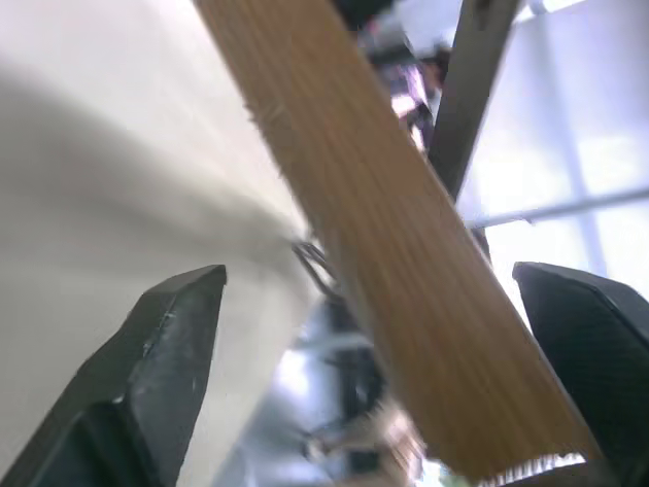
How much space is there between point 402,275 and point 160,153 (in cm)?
18.3

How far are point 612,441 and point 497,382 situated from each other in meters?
0.020

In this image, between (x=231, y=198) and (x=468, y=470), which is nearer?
(x=468, y=470)

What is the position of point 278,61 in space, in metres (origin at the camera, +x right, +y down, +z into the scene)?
(-0.010, -0.039, 0.087)

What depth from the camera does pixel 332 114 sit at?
82 mm

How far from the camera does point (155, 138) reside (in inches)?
8.42

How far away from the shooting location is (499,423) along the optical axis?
0.065 m

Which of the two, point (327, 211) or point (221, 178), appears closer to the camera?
point (327, 211)

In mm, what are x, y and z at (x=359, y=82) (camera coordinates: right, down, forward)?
(7, -33, 83)

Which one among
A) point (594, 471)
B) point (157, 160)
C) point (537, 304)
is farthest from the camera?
point (157, 160)

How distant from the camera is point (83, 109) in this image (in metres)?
0.175

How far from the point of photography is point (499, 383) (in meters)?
0.066

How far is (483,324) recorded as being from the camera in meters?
0.068

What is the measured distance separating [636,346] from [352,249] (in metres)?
0.047

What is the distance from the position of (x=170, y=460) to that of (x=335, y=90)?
0.075m

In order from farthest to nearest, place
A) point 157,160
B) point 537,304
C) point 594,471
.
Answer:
point 157,160 > point 537,304 > point 594,471

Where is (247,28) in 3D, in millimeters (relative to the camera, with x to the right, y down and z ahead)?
(-18, -49, 93)

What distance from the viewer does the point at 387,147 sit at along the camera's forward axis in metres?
0.079

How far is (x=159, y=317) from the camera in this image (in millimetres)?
67

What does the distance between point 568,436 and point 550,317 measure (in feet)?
0.084

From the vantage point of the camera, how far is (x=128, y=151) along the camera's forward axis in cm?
19.5

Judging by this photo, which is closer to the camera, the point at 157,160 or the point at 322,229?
the point at 322,229
